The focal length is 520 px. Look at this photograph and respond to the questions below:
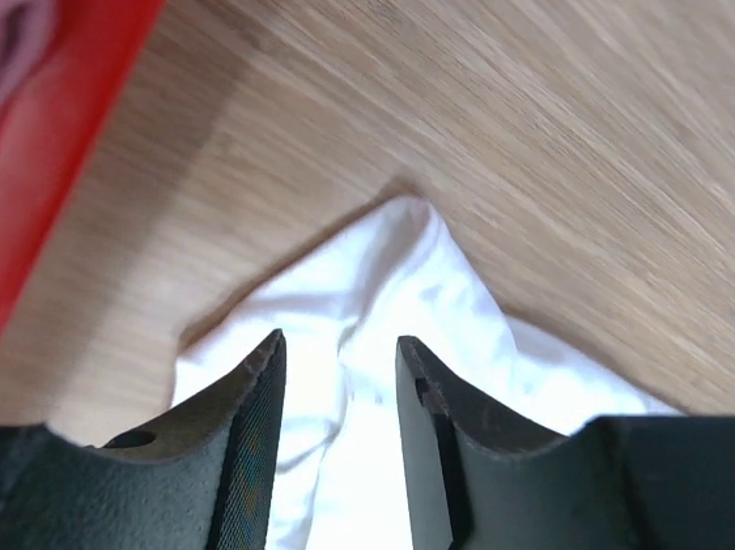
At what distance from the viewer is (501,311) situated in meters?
0.217

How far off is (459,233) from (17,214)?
0.496 ft

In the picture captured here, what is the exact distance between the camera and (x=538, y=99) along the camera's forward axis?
0.184 metres

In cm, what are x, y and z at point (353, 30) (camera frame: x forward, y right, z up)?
(15.9, -0.4, 7.6)

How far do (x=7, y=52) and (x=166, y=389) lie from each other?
124 millimetres

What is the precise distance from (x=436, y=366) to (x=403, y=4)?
0.113 metres

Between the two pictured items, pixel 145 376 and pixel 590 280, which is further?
pixel 590 280

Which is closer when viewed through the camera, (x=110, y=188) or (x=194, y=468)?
(x=194, y=468)

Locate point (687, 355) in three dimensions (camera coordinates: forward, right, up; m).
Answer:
(0.265, 0.165, -0.042)

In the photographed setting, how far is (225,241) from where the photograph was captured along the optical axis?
0.179 metres

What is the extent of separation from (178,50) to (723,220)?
23.2 cm

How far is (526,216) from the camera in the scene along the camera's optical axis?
204 mm

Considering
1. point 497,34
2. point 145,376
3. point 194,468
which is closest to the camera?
point 194,468

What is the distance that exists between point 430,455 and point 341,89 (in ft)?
0.397

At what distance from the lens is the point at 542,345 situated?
0.232 m

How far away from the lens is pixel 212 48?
15.2 centimetres

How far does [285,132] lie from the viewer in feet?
0.550

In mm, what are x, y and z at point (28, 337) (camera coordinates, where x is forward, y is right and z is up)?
(176, -120, -22)

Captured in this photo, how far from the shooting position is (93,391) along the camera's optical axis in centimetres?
19.2

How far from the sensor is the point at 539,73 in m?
0.180

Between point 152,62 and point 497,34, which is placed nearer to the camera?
point 152,62

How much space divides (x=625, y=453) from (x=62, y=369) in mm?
200

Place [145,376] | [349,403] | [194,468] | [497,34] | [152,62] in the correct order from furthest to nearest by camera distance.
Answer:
[349,403], [145,376], [497,34], [152,62], [194,468]
